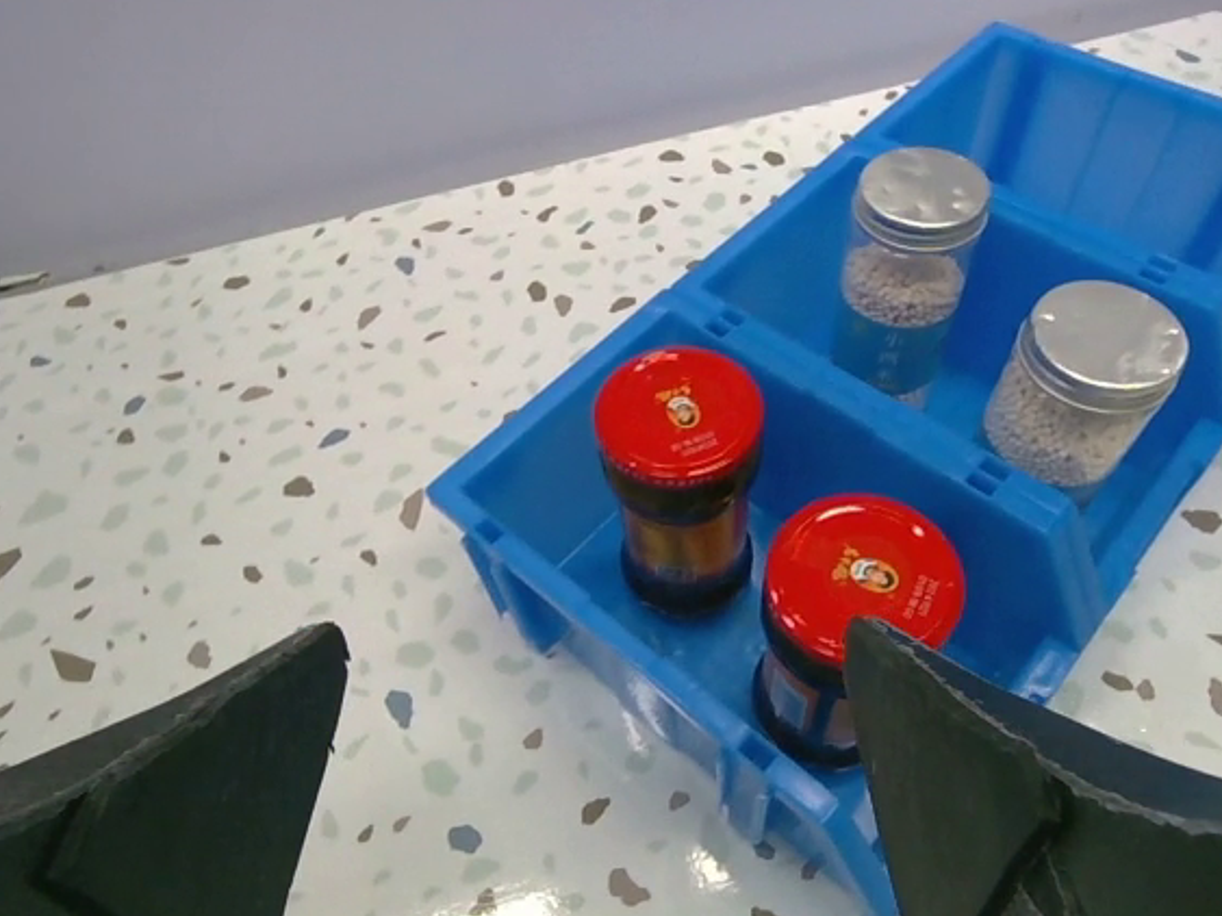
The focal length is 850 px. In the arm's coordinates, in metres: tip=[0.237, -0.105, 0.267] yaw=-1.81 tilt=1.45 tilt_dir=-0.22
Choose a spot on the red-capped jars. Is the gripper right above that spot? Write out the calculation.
Red-capped jars: pixel (680, 478)
Going straight down, the gripper lands at: (671, 896)
Gap right in the picture ~ 0.013 m
Gap up in the picture ~ 0.120 m
Picture right, in the arm's axes = (cos(yaw), sin(yaw)) = (cos(-1.81), sin(-1.81)) = (-0.237, -0.972)
Picture up, in the arm's axes = (-sin(yaw), cos(yaw)) = (0.972, -0.237)
Move = gap right * picture right + gap up * picture up = 0.013 * (-0.237, -0.972) + 0.120 * (0.972, -0.237) = (0.114, -0.041) m
Goal = tip + move = (0.237, -0.105) + (0.114, -0.041) = (0.351, -0.146) m
Length of the move = sqrt(0.114**2 + (-0.041)**2) = 0.121 m
Lined up (within 0.02 m)? 0.121 >= 0.02, so no
